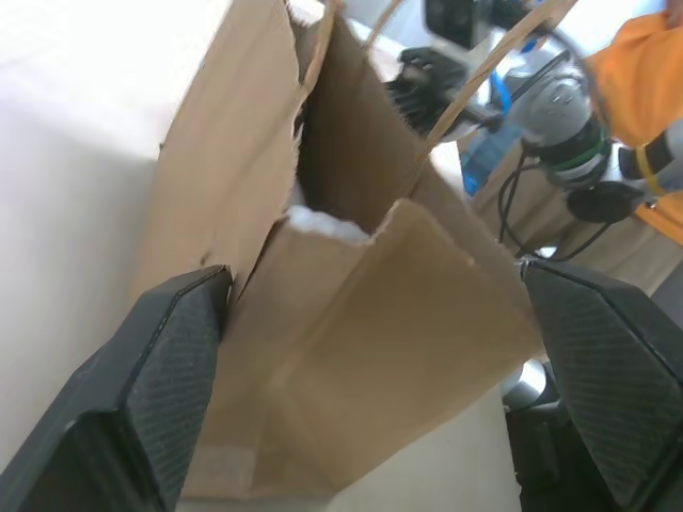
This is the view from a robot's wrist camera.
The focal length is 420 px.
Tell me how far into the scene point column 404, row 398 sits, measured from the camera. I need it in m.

0.124 m

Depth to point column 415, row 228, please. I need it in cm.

8.3 cm

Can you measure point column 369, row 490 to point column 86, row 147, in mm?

249 mm

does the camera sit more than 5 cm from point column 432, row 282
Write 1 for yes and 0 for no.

1

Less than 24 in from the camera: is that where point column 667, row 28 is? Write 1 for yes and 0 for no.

0

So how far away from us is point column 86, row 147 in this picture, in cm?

25.3 cm

